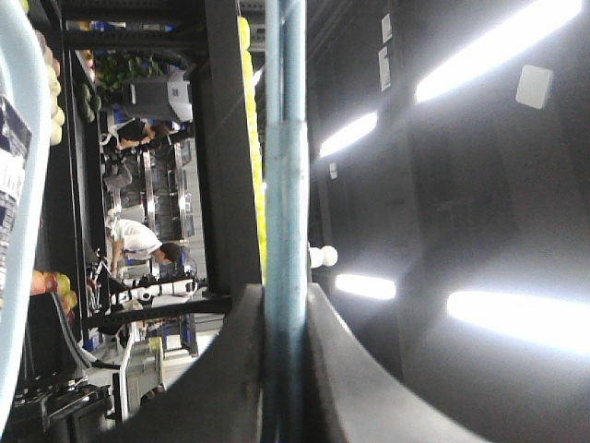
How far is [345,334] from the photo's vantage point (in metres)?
0.089

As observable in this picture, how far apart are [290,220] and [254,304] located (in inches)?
0.83

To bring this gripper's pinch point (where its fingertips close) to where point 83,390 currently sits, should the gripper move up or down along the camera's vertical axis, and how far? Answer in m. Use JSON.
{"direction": "down", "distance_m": 0.121}

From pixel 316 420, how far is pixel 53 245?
5.483 ft

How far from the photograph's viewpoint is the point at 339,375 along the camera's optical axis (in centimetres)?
7.5

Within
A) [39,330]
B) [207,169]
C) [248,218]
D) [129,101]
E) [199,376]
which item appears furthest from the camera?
[129,101]

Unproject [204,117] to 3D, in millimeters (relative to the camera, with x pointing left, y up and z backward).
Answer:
(370, 389, -2109)

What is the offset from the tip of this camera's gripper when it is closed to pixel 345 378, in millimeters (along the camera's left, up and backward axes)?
(-10, 1, 47)

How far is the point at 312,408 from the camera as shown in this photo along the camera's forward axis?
2.91 inches

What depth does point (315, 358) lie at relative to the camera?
8.1 cm

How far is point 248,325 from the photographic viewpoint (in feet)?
0.299

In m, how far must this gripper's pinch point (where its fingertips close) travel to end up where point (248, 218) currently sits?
1.341

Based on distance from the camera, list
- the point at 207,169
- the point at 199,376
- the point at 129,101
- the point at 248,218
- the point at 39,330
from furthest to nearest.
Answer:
the point at 129,101 → the point at 207,169 → the point at 248,218 → the point at 39,330 → the point at 199,376

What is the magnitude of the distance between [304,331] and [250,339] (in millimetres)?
12

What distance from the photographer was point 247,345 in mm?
84

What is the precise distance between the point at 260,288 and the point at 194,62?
6.829ft

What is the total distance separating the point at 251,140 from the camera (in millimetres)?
1470

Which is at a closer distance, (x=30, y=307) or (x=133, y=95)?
(x=30, y=307)

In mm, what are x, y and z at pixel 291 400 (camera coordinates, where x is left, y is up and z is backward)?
(-2, -41, -94)

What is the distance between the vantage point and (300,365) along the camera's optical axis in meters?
0.091

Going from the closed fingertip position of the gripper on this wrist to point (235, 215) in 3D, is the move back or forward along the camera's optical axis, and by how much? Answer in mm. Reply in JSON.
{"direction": "forward", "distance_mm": 1344}

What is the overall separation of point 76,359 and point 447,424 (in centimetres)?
37.7

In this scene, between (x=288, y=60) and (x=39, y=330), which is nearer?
(x=288, y=60)

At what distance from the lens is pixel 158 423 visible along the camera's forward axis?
60 mm

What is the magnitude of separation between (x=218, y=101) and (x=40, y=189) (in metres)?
1.269

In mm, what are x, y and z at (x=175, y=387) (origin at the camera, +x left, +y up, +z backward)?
(17, -29, -71)
